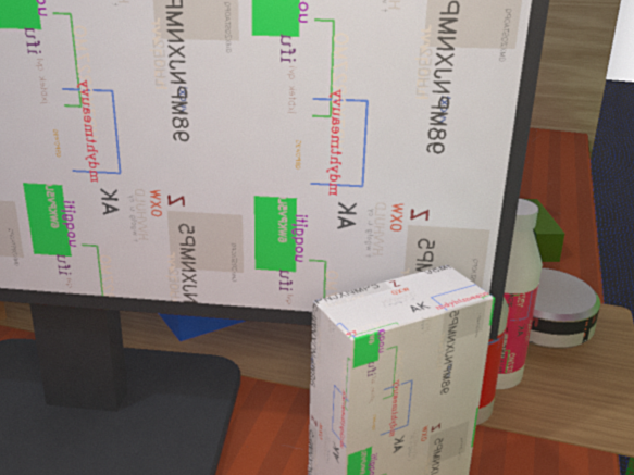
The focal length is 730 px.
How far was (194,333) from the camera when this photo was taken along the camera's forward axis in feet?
2.092

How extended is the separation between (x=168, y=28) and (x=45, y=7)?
0.231 ft

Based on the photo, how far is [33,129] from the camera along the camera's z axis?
1.404ft

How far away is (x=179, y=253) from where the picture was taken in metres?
0.459

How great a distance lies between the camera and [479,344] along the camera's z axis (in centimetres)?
40.8

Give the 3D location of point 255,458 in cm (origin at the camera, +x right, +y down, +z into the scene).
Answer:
(-4.4, 15.4, 51.7)

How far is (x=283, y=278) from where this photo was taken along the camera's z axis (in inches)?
18.14

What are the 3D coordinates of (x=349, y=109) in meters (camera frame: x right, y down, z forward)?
(0.018, -0.072, 0.407)

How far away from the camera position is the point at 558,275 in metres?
0.684

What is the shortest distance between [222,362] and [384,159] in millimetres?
255

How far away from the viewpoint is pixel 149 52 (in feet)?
1.314

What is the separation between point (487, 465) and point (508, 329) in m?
0.103

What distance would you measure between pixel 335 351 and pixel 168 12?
0.203 m

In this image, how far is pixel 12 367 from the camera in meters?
0.577

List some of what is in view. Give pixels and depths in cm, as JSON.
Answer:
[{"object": "monitor", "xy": [168, 138], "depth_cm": 42.3}, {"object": "box", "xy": [396, 401], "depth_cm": 39.4}]
